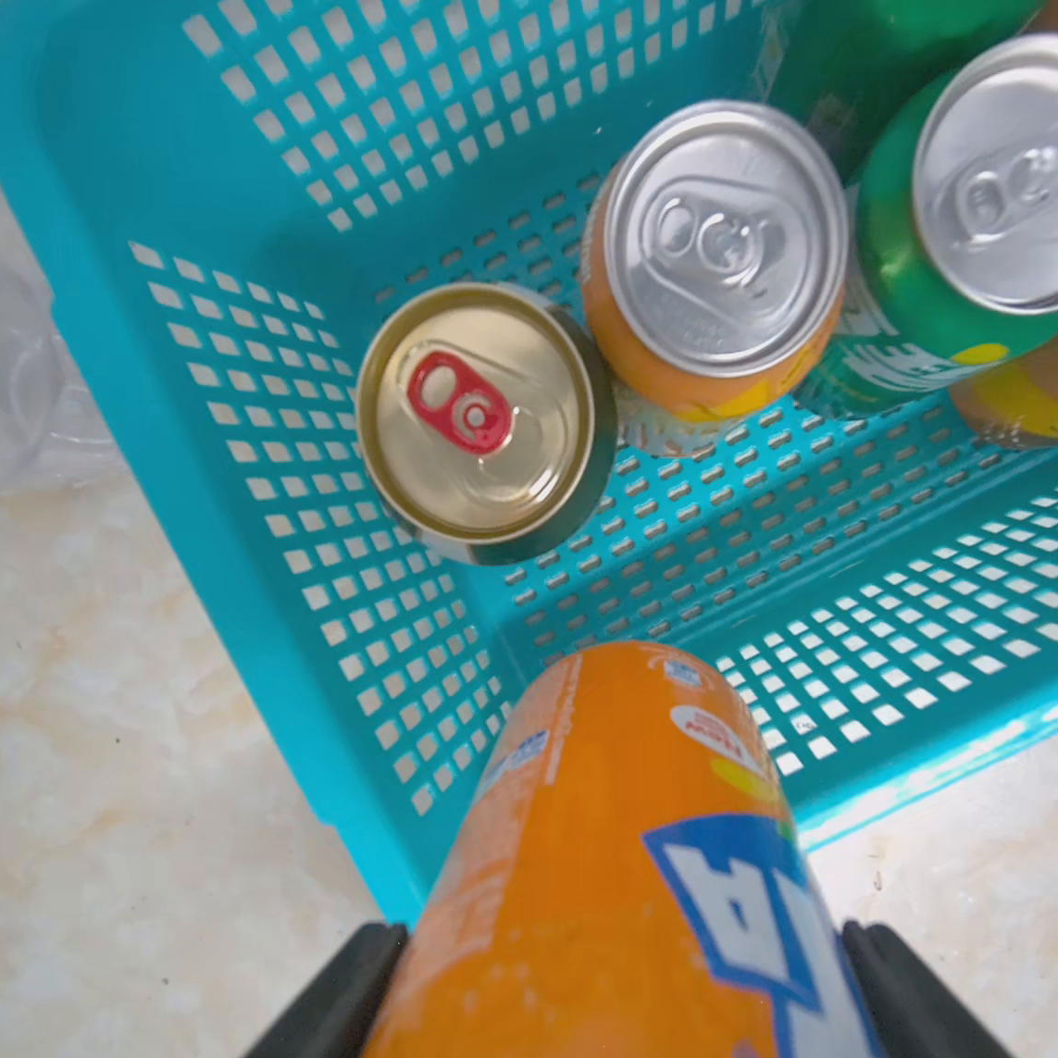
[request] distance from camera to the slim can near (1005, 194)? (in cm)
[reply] 13.1 centimetres.
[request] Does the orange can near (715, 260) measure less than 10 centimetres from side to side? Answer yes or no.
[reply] Yes.
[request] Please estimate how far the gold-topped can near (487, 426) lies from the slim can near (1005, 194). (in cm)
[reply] 12.0 centimetres.
